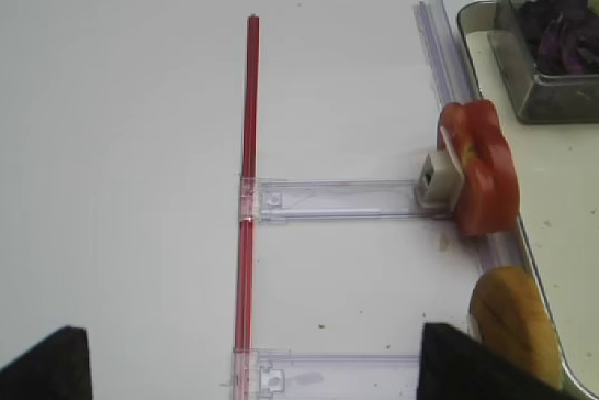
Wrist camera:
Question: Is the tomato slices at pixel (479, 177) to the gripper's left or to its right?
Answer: Hmm, right.

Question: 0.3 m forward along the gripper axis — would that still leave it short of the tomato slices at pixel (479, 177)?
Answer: no

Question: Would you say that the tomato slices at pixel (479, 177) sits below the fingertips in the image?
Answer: No.

